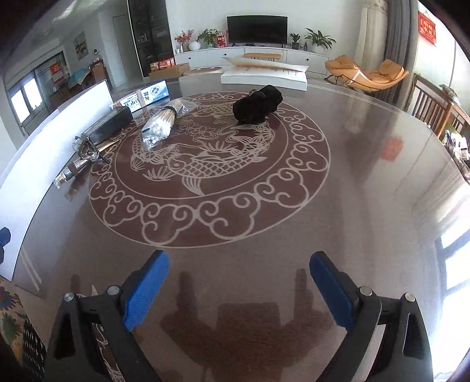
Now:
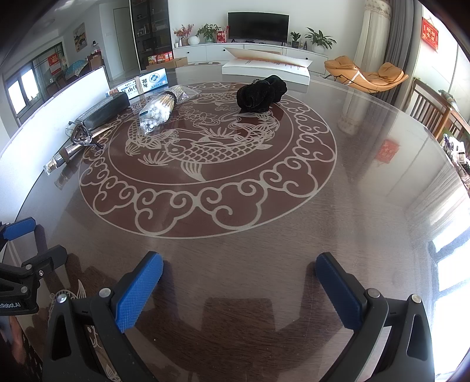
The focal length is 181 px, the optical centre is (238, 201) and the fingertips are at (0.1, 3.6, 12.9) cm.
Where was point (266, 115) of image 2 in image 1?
[262, 126]
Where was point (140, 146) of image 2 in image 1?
[145, 162]
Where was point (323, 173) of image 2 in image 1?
[315, 183]
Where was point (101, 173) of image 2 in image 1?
[109, 187]
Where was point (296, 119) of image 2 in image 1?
[291, 129]
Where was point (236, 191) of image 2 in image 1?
[231, 204]
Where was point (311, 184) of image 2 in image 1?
[303, 195]
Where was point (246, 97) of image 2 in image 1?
[241, 111]
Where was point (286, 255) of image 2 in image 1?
[279, 261]
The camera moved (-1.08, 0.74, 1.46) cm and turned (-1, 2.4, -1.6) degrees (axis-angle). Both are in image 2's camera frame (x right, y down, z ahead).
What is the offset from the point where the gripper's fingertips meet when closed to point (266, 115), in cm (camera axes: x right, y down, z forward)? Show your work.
Same point in image 1: (262, 126)
Lens distortion: small
With the camera's turn undone = (262, 126) rotated by (1, -2.4, 1.6) degrees = (257, 123)
Disparity in x = 257 - 266 = -9 px, too small to triangulate
Depth ≈ 22.7 cm
Right of the camera ≈ 3.9 cm
Down from the camera ≈ -11.9 cm
From the fingertips = (right, down, depth) - fingertips = (3.9, -11.9, 22.7) - (0.1, 3.6, 12.9) = (3.8, -15.5, 9.8) cm
Between the fingers? no
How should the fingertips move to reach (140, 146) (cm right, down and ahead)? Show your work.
Same point in image 1: (145, 162)
Lens distortion: too large to triangulate
Depth ≈ 19.0 cm
Right of the camera ≈ -11.8 cm
Down from the camera ≈ -6.7 cm
From the fingertips = (right, down, depth) - fingertips = (-11.8, -6.7, 19.0) - (0.1, 3.6, 12.9) = (-11.9, -10.3, 6.1) cm
Between the fingers? no
